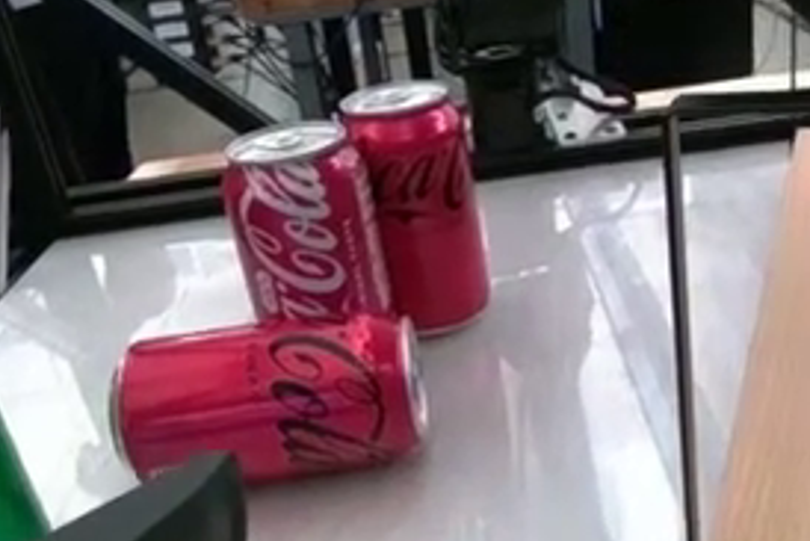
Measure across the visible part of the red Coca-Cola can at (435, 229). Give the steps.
Real size: about 12.5 cm
Endpoints: (393, 84), (462, 322)
Apparent size = sqrt((462 - 393)^2 + (322 - 84)^2) = 248 px
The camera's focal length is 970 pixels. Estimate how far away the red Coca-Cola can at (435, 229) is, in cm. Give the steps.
Depth = focal length * real size / apparent size = 970 * 12.5 / 248 = 48.9 cm
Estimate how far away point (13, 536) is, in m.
0.355
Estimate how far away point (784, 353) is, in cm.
37.1
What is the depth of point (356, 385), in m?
0.382
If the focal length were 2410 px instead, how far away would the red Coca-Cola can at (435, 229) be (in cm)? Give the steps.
Depth = focal length * real size / apparent size = 2410 * 12.5 / 248 = 121.5 cm
